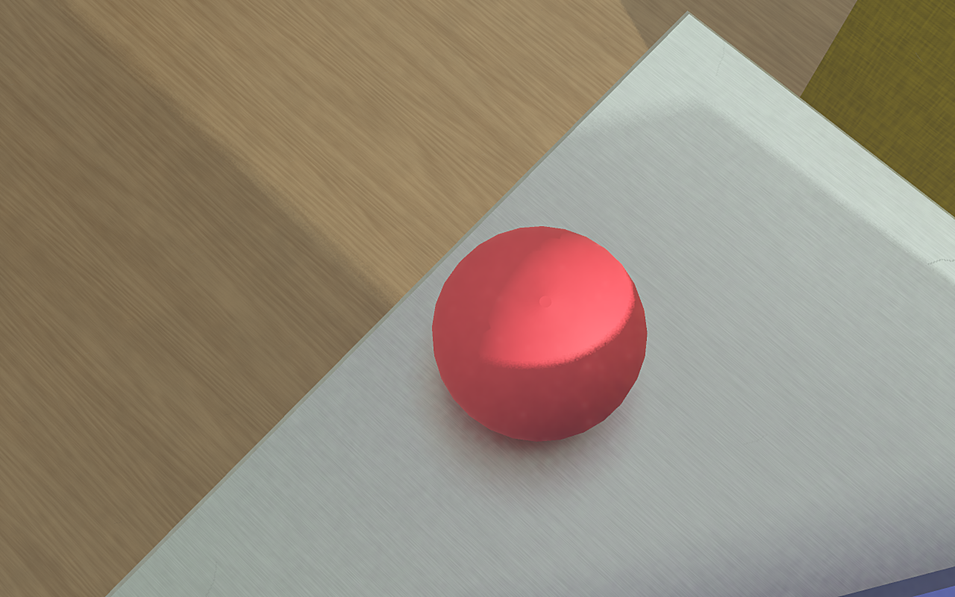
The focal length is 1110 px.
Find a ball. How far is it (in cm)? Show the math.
Pixel: (539, 333)
Opposite edges: (479, 422), (598, 245)
Apparent size = √((598 - 479)² + (422 - 245)²) = 213 px
Physical size ≈ 6.7 cm
Depth = focal length × physical size / apparent size = 1110 × 6.7 / 213 = 34.9 cm
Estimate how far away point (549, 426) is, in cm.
34.2
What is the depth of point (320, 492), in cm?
38.2
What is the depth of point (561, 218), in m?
0.412
